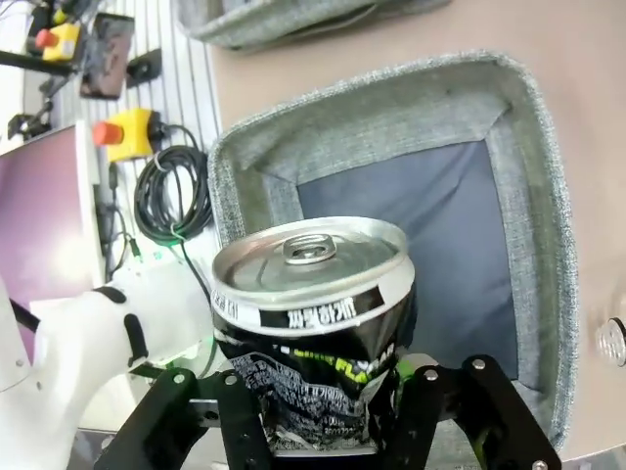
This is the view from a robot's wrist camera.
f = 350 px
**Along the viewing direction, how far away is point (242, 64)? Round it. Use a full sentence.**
Point (242, 64) is at a depth of 31 cm.

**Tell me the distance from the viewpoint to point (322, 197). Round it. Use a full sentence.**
The distance from the camera to point (322, 197) is 29 cm.

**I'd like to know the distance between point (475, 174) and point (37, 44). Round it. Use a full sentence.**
The straight-line distance between point (475, 174) and point (37, 44) is 82 cm.

